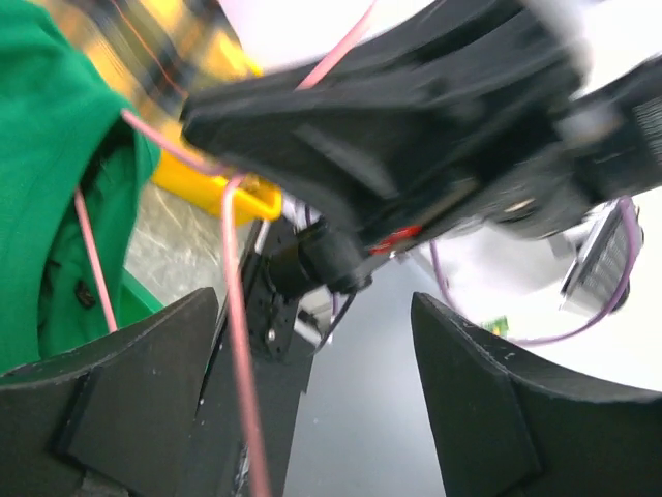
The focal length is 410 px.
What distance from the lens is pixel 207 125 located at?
126 mm

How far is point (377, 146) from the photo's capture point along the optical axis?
0.478ft

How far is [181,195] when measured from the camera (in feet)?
1.44

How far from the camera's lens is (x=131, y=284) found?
0.30 m

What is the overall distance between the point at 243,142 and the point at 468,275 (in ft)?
3.11

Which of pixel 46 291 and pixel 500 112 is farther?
pixel 46 291

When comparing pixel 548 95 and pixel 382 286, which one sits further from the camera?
pixel 382 286

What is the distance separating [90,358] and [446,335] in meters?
0.08

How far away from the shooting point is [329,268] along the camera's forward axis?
0.41 m

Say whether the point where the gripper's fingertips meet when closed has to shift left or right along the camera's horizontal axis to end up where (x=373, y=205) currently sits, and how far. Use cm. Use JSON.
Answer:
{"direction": "right", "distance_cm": 2.4}

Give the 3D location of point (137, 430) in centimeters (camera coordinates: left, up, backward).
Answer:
(4.2, -3.9, -8.8)

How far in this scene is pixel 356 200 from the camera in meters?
0.17

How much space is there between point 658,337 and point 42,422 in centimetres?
123.3

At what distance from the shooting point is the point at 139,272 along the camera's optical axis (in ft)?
1.22

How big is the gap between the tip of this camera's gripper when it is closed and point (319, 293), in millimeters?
408

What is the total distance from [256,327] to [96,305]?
18.8 centimetres

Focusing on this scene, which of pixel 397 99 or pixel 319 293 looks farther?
pixel 319 293

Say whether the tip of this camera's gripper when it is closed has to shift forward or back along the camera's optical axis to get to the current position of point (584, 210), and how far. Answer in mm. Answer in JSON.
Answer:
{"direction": "forward", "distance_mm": 69}

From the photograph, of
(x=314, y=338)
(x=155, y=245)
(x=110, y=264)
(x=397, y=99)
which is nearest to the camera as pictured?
(x=397, y=99)

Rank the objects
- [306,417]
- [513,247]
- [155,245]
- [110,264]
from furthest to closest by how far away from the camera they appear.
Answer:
[513,247], [306,417], [155,245], [110,264]

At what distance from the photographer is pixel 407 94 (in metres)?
0.13

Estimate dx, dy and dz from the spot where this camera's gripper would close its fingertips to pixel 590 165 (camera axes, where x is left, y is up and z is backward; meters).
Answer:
(-0.129, 0.058, -0.040)

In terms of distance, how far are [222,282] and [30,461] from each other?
0.39m

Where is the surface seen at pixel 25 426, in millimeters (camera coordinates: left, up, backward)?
(43, -25, -57)

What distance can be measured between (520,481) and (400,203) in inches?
4.35

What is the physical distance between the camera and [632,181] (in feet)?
0.61

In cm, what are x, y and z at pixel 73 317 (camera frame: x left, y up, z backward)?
(17.2, -4.4, -27.0)
